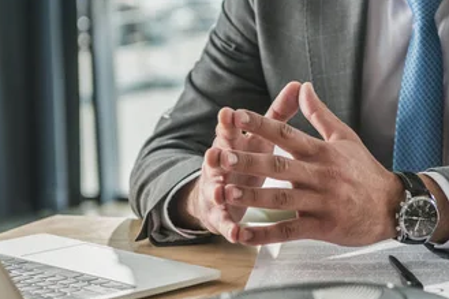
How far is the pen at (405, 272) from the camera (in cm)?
96.9
